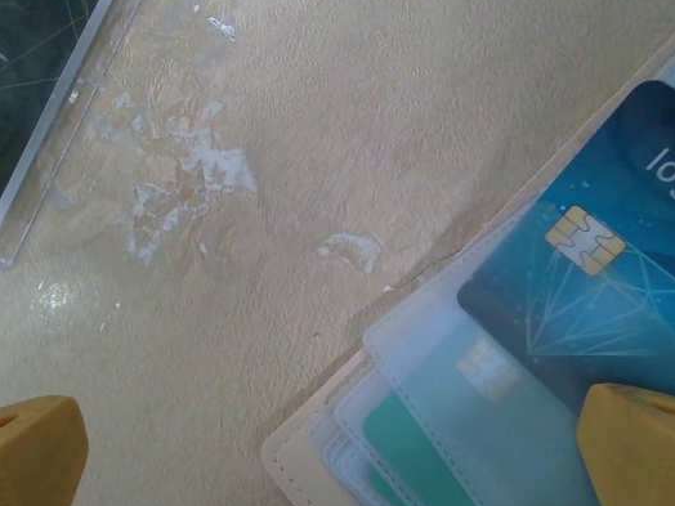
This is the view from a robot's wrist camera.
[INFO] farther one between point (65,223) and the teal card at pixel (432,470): point (65,223)
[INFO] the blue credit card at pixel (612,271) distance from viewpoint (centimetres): 9
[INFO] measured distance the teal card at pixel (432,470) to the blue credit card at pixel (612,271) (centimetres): 5
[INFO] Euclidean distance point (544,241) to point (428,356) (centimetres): 3
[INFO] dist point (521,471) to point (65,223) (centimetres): 14
